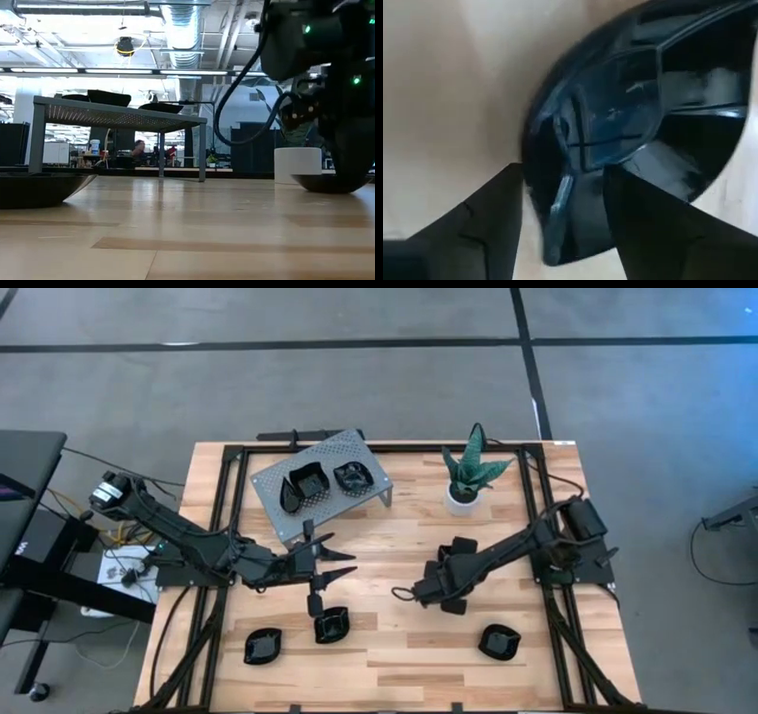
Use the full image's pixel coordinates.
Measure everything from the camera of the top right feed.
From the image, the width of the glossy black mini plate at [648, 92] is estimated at 95mm.
